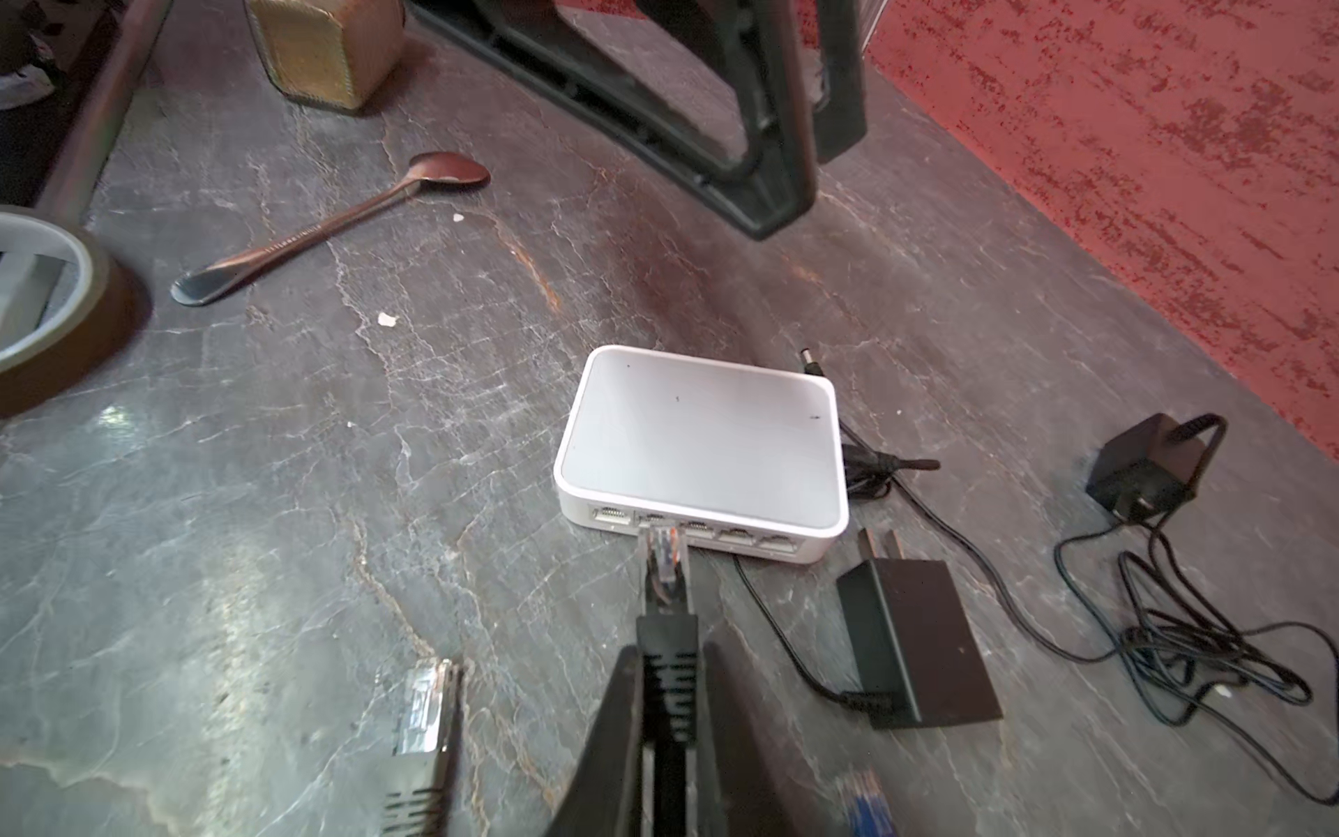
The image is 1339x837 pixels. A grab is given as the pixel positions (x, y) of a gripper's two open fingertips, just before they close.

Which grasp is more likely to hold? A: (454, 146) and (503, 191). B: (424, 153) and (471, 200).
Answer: B

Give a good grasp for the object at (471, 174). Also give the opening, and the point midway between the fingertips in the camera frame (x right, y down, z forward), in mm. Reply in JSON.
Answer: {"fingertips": [[380, 179], [416, 211]], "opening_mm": 32, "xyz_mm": [-143, -107, 255]}

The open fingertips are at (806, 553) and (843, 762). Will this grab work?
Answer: No

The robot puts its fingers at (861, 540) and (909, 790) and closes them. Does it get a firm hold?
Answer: Yes

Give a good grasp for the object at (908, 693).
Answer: [[868, 539], [920, 793]]

